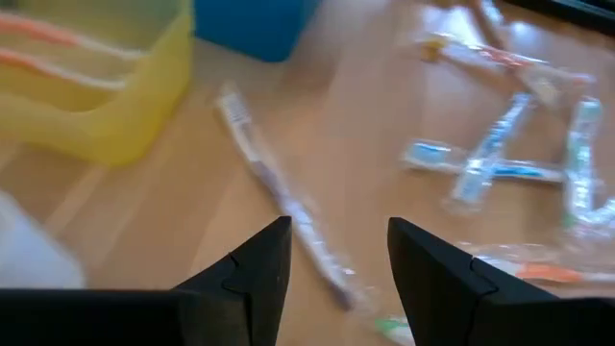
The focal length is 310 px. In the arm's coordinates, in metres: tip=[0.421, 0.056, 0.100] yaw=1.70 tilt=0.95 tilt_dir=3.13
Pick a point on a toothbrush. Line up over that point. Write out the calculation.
Toothbrush: at (237, 119)
Where the gripper would land: (296, 296)
Error right in the picture ≈ -0.051 m
Error up in the picture ≈ 0.127 m
Picture right, in the arm's axes = (cos(yaw), sin(yaw)) = (cos(1.70), sin(1.70)) = (-0.129, 0.992)
Picture up, in the arm's axes = (-sin(yaw), cos(yaw)) = (-0.992, -0.129)
Move = error right · picture right + error up · picture up = -0.051 · (-0.129, 0.992) + 0.127 · (-0.992, -0.129) = (-0.119, -0.067) m
Target = tip + move = (0.421, 0.056) + (-0.119, -0.067) = (0.302, -0.011) m
Length of the move = √((-0.119)² + (-0.067)²) = 0.137 m
Lined up before moving (within 0.02 m)? 0.137 ≥ 0.02, so no
